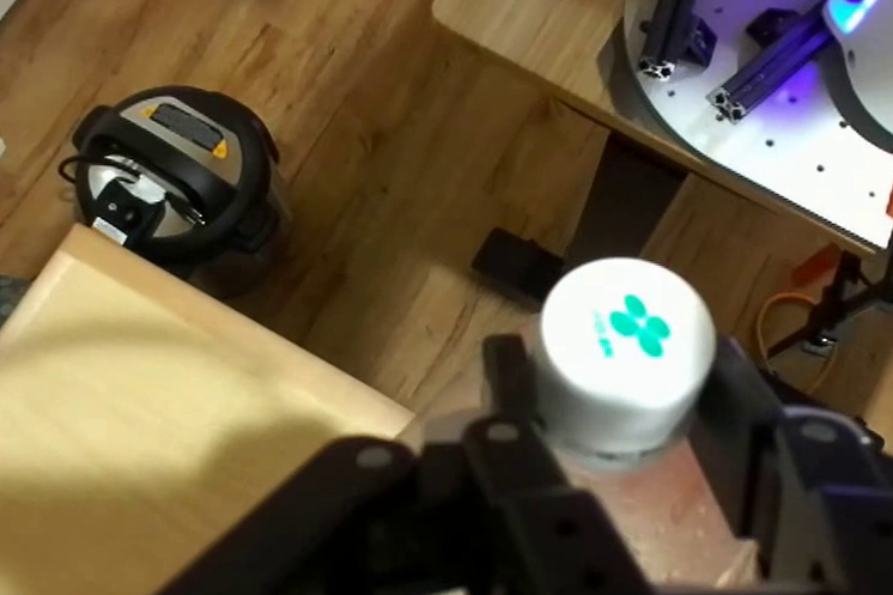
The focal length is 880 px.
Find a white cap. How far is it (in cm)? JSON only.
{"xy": [625, 348], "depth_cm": 15.0}
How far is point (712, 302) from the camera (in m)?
1.44
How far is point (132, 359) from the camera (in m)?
0.64
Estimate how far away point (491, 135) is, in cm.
152.7
